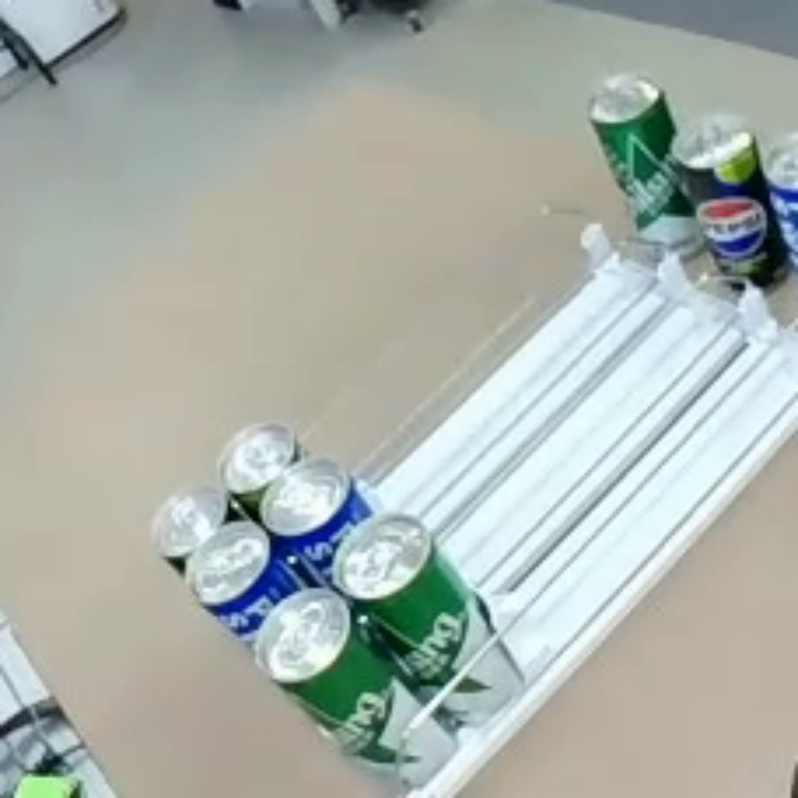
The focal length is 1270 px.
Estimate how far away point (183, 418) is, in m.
1.00
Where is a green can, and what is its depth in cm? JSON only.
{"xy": [635, 127], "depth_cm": 80.8}
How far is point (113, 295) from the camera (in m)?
1.18
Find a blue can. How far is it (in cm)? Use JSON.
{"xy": [239, 575], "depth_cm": 65.0}
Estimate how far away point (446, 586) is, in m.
0.62
